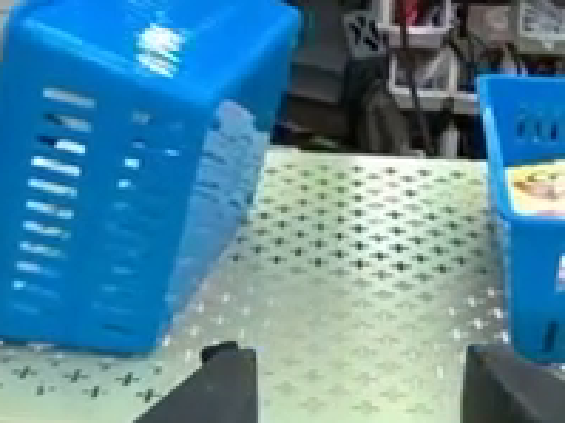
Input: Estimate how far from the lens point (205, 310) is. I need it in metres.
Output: 0.315
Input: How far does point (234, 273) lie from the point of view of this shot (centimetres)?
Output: 34.2
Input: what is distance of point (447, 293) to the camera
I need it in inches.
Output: 13.2
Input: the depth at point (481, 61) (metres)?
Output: 2.274
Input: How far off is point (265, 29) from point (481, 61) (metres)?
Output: 2.044
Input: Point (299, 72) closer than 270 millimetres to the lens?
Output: no
